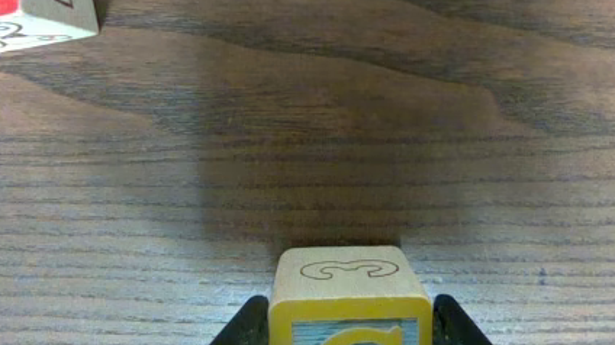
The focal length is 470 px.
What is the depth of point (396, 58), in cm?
10.9
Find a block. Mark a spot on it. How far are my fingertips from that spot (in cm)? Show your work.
Where the fingertips would meet: at (336, 325), depth ≈ 9.5 cm
Block: at (348, 318), depth ≈ 8.3 cm
Ahead = object depth − fingertip depth = 8.3 − 9.5 = -1.2 cm
Right of the fingertips ≈ 0.2 cm
Down from the fingertips ≈ -0.6 cm
Straight-line distance = √(ahead² + right² + down²) = √((-1.2)² + 0.2² + (-0.6)²) = 1.4 cm
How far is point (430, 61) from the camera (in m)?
0.109
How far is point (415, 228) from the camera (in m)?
0.115
